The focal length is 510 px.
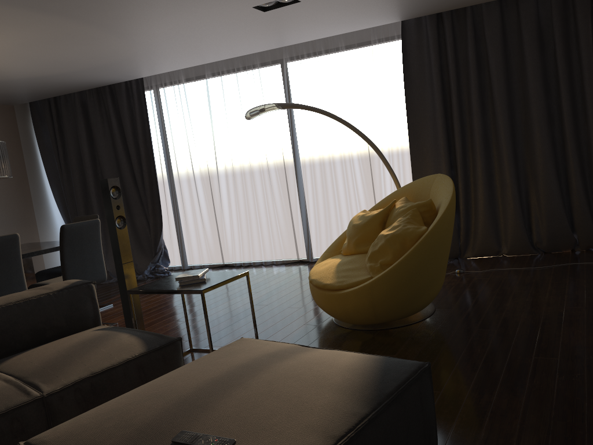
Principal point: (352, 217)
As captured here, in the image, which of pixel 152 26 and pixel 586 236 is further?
pixel 586 236

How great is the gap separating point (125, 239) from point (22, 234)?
14.9 feet

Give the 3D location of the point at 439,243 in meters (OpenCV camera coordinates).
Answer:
(0.56, 0.17, 3.26)

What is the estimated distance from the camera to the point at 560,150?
5012mm

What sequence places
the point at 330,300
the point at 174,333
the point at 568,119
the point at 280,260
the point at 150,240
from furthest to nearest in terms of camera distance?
1. the point at 150,240
2. the point at 280,260
3. the point at 568,119
4. the point at 174,333
5. the point at 330,300

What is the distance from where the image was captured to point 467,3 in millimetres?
4731

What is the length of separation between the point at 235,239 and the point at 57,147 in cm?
295

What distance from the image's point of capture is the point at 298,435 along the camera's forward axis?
1501 millimetres

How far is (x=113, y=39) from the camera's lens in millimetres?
4482

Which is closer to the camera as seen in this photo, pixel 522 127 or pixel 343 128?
pixel 522 127

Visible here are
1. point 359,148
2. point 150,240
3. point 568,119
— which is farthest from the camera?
point 150,240

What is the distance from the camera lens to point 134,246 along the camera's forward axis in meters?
6.99

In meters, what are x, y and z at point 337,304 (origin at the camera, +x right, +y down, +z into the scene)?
(-0.10, 0.58, 3.38)

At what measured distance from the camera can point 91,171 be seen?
22.7ft

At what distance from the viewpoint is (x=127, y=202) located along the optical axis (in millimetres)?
6927

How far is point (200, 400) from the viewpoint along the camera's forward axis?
174 cm

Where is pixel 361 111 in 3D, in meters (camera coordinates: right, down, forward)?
(0.11, -1.21, 5.84)

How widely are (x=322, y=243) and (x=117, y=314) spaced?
2.38 m

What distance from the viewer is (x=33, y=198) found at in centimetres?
712

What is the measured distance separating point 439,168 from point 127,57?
3380 millimetres

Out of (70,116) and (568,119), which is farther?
(70,116)

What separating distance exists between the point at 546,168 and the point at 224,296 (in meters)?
3.42

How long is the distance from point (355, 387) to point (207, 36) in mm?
4016
